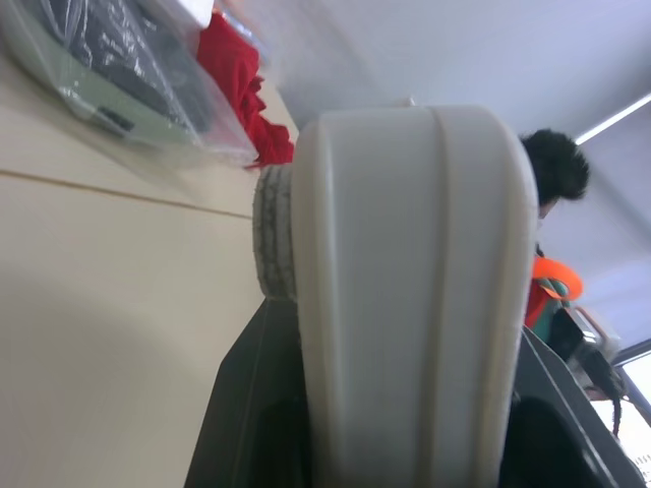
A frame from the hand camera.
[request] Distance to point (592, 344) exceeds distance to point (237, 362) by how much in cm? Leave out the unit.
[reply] 25.1
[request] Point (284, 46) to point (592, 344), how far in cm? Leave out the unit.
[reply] 78.0
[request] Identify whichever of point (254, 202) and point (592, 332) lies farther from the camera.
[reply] point (592, 332)
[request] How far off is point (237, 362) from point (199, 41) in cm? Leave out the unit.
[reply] 41.1
